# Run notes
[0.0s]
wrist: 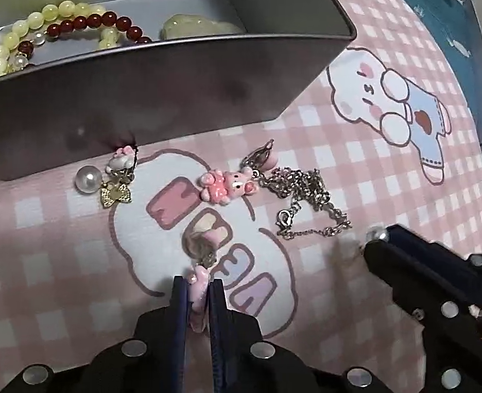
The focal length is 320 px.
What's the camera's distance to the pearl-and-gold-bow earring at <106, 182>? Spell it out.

Twelve centimetres.

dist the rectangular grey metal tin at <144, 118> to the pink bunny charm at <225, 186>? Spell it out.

Five centimetres.

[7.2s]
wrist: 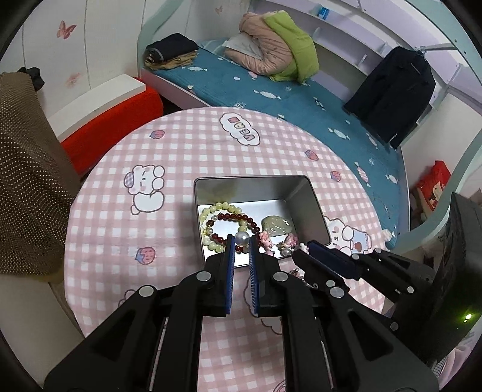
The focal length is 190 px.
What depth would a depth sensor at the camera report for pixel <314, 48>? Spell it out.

One hundred one centimetres.

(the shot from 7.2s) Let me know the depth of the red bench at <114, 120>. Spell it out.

Seventy-eight centimetres.

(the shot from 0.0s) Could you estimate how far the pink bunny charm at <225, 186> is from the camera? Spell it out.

Fourteen centimetres.

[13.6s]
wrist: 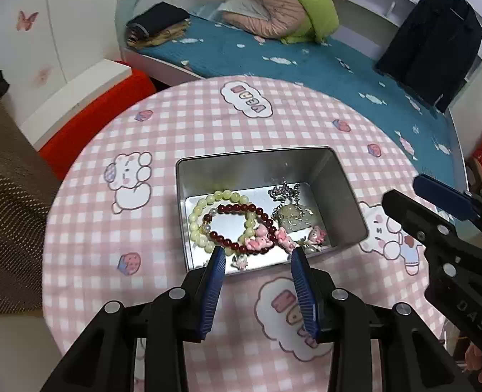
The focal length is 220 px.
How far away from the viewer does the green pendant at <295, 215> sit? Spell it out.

Twenty-two centimetres.

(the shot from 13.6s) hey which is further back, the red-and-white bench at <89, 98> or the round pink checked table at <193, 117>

The red-and-white bench.

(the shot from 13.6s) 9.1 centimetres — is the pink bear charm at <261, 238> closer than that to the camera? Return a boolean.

False

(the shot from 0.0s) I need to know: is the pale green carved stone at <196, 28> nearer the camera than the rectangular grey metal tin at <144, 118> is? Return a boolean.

False

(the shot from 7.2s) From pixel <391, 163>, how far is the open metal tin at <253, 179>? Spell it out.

One hundred forty-three centimetres.

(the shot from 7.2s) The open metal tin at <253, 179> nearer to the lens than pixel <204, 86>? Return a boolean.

True

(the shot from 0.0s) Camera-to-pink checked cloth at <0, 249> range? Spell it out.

Ten centimetres.

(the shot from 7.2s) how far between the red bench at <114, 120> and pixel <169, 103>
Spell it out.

Forty-two centimetres.

